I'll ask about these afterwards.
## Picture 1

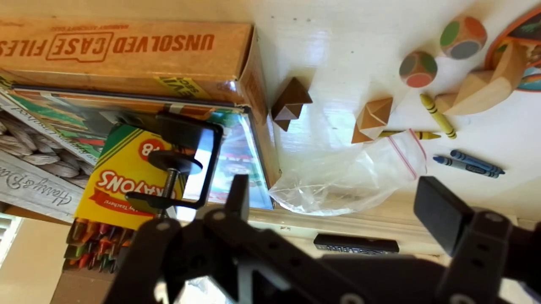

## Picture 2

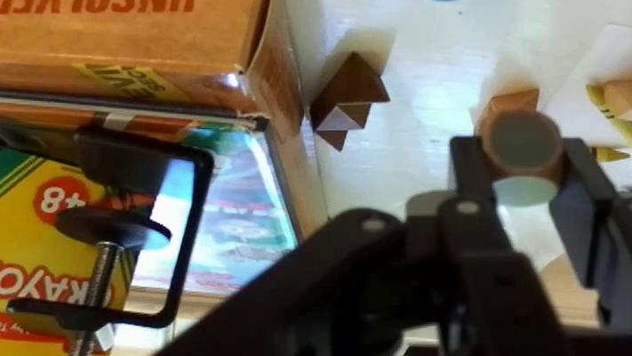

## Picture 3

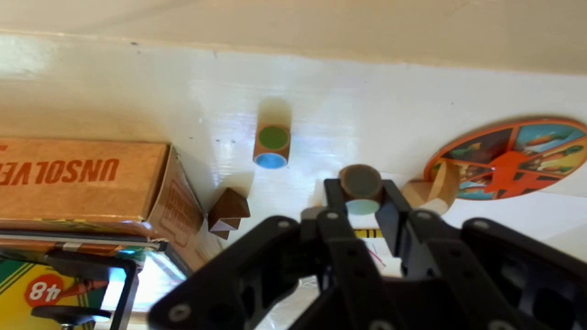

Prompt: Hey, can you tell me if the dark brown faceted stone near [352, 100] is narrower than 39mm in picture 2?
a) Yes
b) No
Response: a) Yes

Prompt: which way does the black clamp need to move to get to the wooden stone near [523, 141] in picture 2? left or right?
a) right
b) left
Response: a) right

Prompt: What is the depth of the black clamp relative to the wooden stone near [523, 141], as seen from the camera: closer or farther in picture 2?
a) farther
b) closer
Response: a) farther

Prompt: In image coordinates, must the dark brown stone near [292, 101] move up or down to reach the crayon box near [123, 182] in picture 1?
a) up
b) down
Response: b) down

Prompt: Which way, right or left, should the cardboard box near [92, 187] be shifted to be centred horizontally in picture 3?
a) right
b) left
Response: a) right

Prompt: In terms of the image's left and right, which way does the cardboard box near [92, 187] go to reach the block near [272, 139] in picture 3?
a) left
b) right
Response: b) right

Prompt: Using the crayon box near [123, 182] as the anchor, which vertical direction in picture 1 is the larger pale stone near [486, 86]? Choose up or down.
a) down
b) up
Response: b) up

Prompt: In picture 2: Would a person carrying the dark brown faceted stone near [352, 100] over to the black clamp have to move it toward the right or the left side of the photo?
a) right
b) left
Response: b) left

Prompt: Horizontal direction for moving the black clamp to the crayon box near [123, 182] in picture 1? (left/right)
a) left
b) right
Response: a) left

